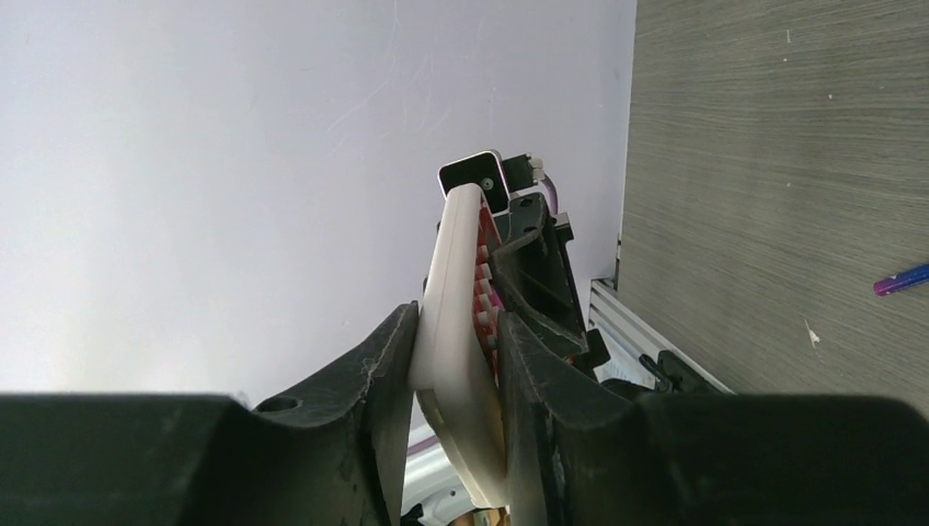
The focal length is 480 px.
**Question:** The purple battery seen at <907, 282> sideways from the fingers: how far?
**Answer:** 28.8 centimetres to the right

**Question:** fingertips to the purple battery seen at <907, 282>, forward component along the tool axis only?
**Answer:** 10.3 centimetres

